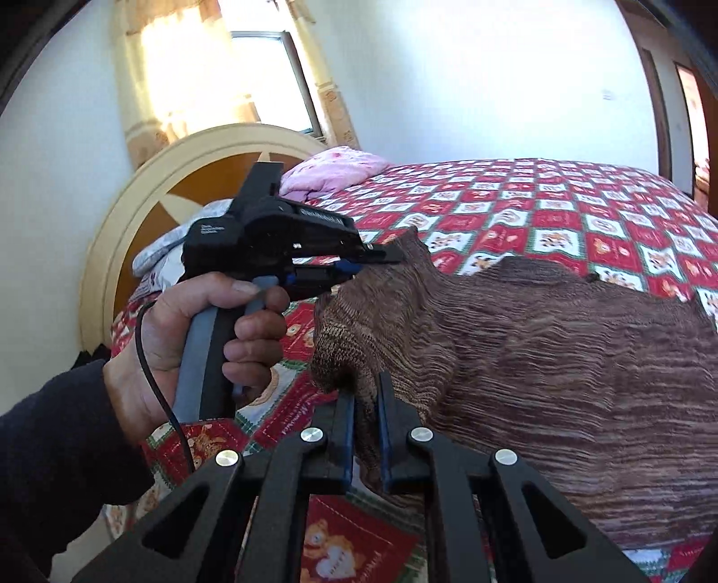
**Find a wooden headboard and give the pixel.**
[148, 202]

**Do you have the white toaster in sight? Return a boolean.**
False

